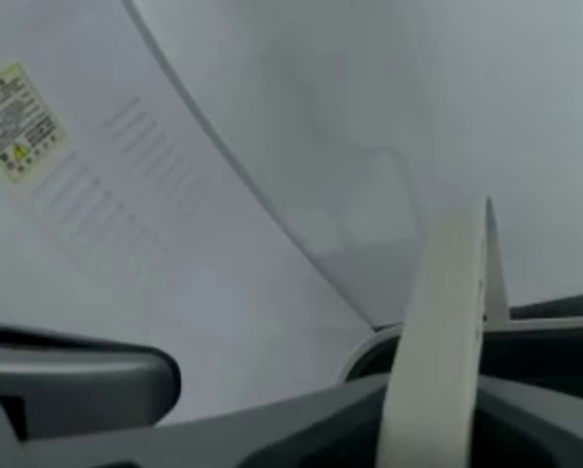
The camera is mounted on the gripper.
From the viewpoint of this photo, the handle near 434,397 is 6.7 centimetres away.
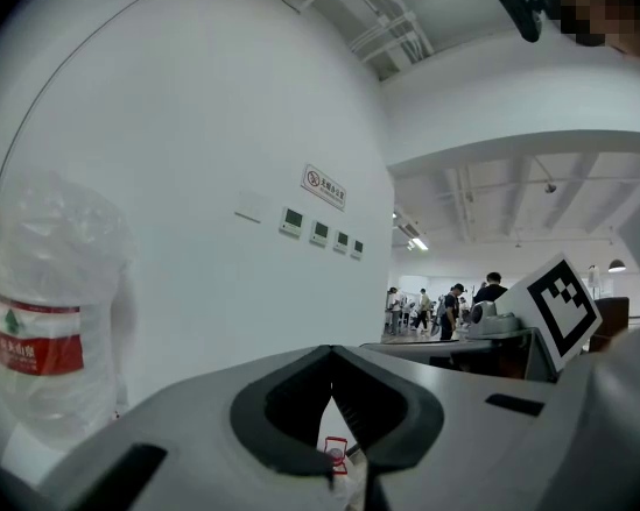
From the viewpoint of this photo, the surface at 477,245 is 393.4 centimetres away.
